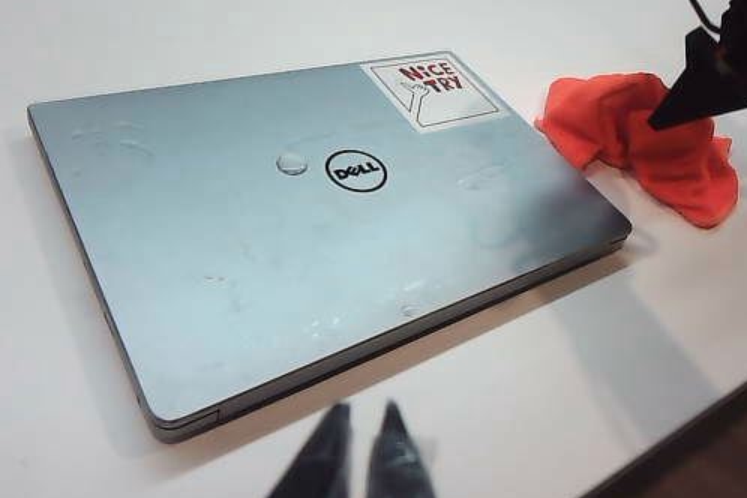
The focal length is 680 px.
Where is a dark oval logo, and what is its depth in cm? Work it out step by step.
Position in the image: (357, 171)
Edges: (327, 171), (386, 171)
Size in the image = 386 - 327 = 59 px
Physical size ≈ 3.9 cm
Depth = focal length × physical size / size in the image = 680 × 3.9 / 59 = 44.9 cm
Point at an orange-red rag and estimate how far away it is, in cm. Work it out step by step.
Position in the image: (594, 117)
Edges: (549, 89), (737, 180)
Size in the image = √((737 - 549)² + (180 - 89)²) = 209 px
Physical size ≈ 17.3 cm
Depth = focal length × physical size / size in the image = 680 × 17.3 / 209 = 56.3 cm
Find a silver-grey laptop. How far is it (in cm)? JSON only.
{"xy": [278, 227], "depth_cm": 38.8}
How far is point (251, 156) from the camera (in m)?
0.43
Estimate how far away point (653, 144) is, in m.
0.56
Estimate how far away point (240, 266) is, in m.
0.36
